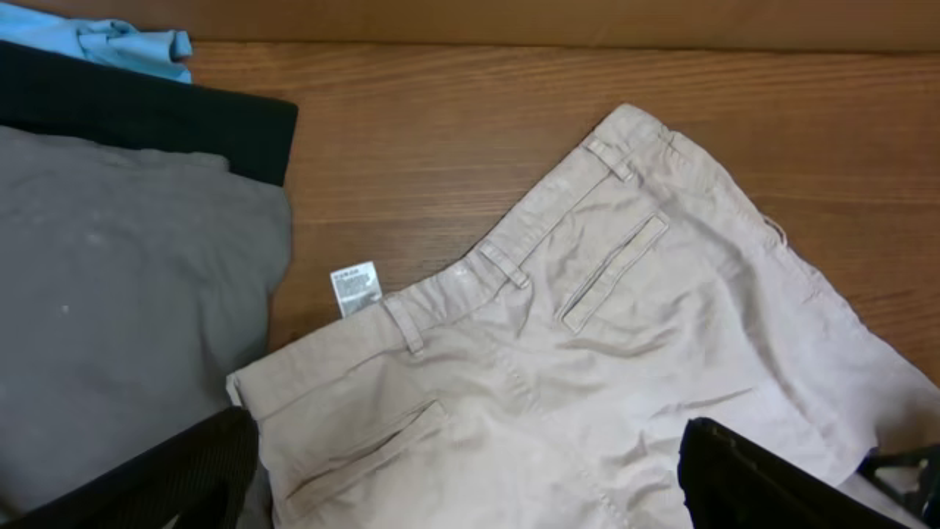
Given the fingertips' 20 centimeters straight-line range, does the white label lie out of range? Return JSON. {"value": true}
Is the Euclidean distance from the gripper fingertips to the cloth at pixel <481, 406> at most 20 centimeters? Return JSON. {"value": false}
